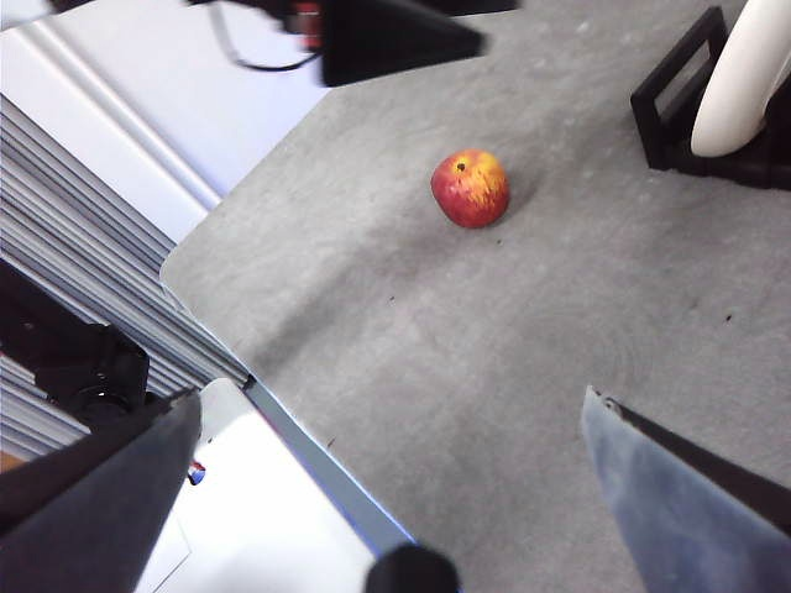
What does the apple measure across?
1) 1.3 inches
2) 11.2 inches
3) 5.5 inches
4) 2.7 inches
4

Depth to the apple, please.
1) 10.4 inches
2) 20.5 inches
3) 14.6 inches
2

